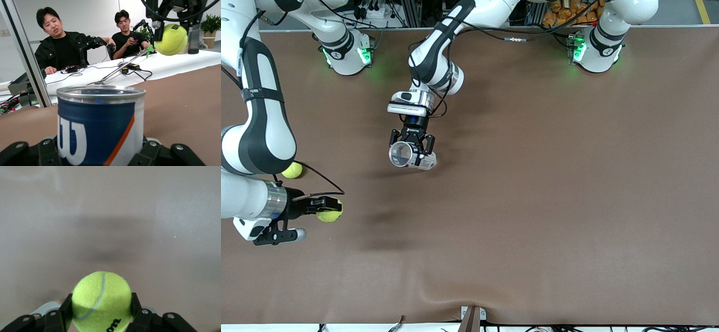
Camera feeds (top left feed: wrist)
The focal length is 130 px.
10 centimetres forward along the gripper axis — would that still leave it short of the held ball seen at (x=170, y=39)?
Yes.

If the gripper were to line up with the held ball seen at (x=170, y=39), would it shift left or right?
Right.

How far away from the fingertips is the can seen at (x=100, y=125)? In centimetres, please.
8.8 centimetres.

